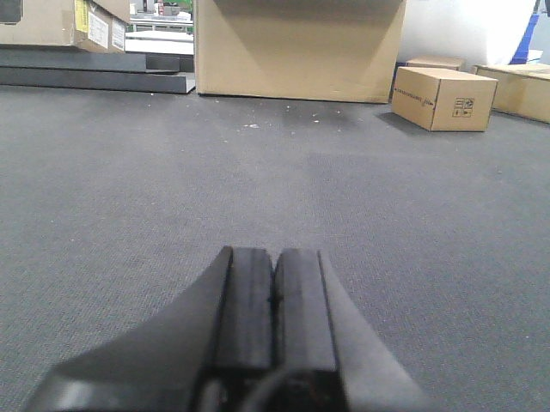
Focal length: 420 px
<question>what is distance of the surface at (253, 264) to the camera
Tell me briefly.</question>
<answer>Approximately 10.5 cm.</answer>
<question>what is distance of the surface at (251, 281) to the camera
Tell me briefly.</question>
<answer>Approximately 9.8 cm.</answer>
<question>what is distance of the surface at (90, 199) to the camera
Tell me briefly.</question>
<answer>Approximately 44.5 cm.</answer>
<question>what is distance of the surface at (376, 293) to the camera
Tell me briefly.</question>
<answer>Approximately 33.0 cm.</answer>
<question>what is distance of the surface at (96, 371) to the camera
Tell me briefly.</question>
<answer>Approximately 6.2 cm.</answer>
<question>what is distance of the surface at (536, 322) to the camera
Tell me briefly.</question>
<answer>Approximately 31.0 cm.</answer>
